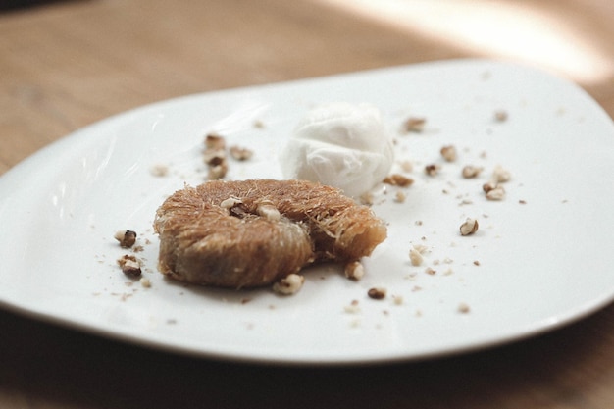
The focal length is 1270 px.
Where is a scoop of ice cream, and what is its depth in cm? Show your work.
Location: (339, 148)
Edge pixels: (281, 151), (391, 145)
Span in pixels = √((391 - 281)² + (151 - 145)²) = 110 px
Actual span ≈ 5.0 cm
Depth = focal length · actual span / span in pixels = 1270 · 5.0 / 110 = 57.7 cm
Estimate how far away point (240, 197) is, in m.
0.53
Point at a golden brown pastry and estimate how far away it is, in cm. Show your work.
Location: (260, 230)
Edge pixels: (160, 238), (382, 223)
Span in pixels = √((382 - 160)² + (238 - 223)²) = 223 px
Actual span ≈ 8.9 cm
Depth = focal length · actual span / span in pixels = 1270 · 8.9 / 223 = 50.7 cm
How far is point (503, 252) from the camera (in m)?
0.53
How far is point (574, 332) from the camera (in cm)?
48.5
